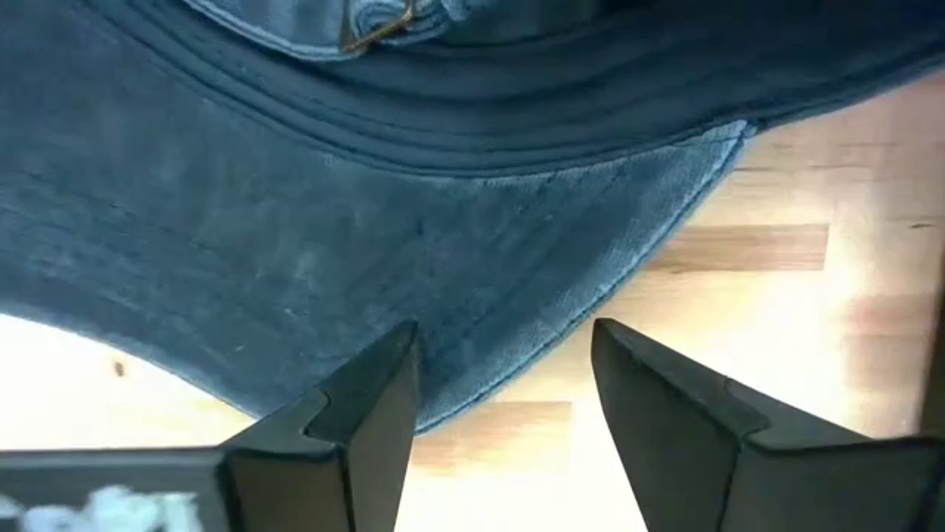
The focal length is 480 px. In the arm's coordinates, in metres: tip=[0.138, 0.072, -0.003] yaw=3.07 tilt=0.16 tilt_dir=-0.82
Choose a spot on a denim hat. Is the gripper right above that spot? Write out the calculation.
Denim hat: pixel (270, 200)
Spot straight below the gripper: (517, 329)
Gap right in the image ≈ -0.062 m
Gap up in the image ≈ 0.031 m
Image right, in the arm's axes = (cos(yaw), sin(yaw)) = (cos(3.07), sin(3.07)) = (-0.997, 0.072)
Image up, in the arm's axes = (-sin(yaw), cos(yaw)) = (-0.072, -0.997)
Move = gap right × image right + gap up × image up = -0.062 × (-0.997, 0.072) + 0.031 × (-0.072, -0.997) = (0.060, -0.035) m
Goal = tip + move = (0.138, 0.072) + (0.060, -0.035) = (0.198, 0.037) m
Distance to move = √(0.060² + (-0.035)²) = 0.069 m
Lined up (within 0.02 m)? 0.069 ≥ 0.02, so no
